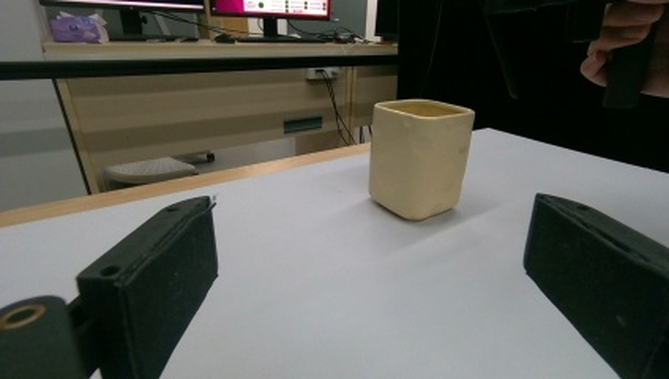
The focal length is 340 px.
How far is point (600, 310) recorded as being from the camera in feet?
0.236

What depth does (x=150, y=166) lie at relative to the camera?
178.7 cm

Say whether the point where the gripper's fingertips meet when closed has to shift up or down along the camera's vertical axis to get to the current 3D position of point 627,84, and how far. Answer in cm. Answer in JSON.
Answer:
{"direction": "up", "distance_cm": 9.1}

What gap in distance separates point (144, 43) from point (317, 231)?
1.235 m

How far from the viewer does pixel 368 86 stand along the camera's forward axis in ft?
5.618

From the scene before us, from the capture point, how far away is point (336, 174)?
0.473 m

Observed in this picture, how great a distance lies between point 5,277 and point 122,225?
92 mm

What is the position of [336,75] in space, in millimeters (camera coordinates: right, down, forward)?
(9, -543, 1623)

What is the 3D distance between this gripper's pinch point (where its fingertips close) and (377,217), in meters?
0.257

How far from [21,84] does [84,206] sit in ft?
3.138

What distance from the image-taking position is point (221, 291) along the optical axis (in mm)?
258

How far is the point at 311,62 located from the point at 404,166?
3.610ft

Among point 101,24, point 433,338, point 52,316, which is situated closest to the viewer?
point 52,316

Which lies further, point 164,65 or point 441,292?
point 164,65

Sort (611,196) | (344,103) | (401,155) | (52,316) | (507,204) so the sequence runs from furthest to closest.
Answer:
1. (344,103)
2. (611,196)
3. (507,204)
4. (401,155)
5. (52,316)

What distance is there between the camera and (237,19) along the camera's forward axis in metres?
1.799

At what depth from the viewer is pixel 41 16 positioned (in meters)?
1.084

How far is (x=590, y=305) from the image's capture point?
0.074 metres

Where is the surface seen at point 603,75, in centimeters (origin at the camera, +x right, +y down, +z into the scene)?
(22.5, -9.6, 28.4)

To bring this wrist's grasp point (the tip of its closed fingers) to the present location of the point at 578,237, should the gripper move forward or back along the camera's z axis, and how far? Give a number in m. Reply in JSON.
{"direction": "back", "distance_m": 0.037}

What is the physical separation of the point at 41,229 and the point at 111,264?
1.166ft

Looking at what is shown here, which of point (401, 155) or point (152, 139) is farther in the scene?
point (152, 139)

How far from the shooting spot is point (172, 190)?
1.507 ft

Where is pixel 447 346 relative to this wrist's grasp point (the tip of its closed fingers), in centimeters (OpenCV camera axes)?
(6.2, 9.2, 10.3)

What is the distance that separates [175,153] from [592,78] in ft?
4.635

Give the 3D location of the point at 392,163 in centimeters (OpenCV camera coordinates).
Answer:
(5.8, -2.6, 34.5)

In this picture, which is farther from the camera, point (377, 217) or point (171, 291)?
point (377, 217)
